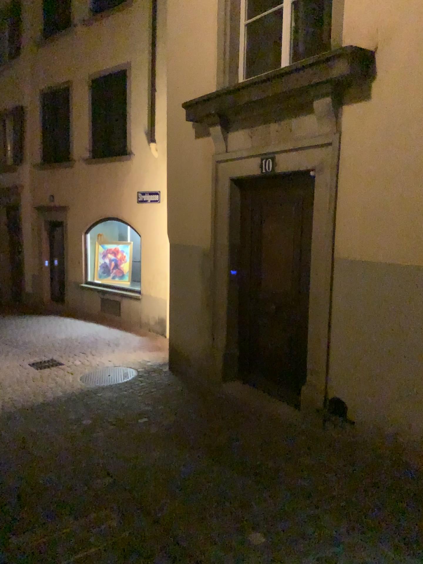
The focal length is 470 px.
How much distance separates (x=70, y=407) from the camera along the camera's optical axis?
15.4 ft

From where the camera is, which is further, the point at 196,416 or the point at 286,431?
the point at 196,416

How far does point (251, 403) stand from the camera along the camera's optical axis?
4809mm

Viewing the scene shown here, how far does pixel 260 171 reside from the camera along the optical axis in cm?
472

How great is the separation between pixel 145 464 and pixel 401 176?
2.83m

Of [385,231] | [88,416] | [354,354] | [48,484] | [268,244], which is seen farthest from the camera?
[268,244]

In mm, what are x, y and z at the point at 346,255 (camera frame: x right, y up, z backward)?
(1118, 167, -3896)

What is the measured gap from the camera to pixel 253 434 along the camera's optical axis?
4059mm

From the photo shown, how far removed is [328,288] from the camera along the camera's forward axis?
4082 millimetres

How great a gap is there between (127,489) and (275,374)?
2.21 meters

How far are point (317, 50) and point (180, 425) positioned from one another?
11.6ft

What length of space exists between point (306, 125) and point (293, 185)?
0.59m

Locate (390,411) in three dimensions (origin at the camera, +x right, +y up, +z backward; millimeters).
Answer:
(1378, -1046, -3621)

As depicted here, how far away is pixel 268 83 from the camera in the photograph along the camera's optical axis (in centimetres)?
416

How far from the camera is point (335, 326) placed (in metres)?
4.03

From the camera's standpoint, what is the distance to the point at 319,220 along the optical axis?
162 inches

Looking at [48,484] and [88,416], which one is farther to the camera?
[88,416]

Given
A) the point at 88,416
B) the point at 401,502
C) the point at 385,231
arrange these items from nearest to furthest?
1. the point at 401,502
2. the point at 385,231
3. the point at 88,416

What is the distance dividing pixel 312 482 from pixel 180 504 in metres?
0.93

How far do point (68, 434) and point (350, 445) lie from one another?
238cm

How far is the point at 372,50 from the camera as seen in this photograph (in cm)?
356

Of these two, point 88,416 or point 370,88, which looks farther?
point 88,416

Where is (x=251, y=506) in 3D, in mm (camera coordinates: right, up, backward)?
(252, -1435, -2928)
